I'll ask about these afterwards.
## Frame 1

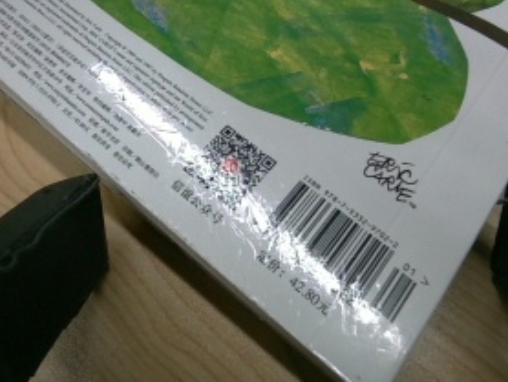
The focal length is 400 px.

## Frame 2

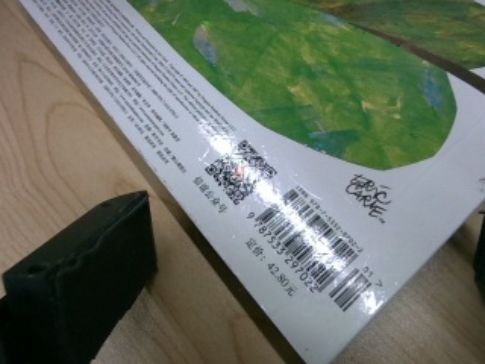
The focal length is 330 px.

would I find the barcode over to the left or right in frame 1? right
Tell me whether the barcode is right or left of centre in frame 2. right
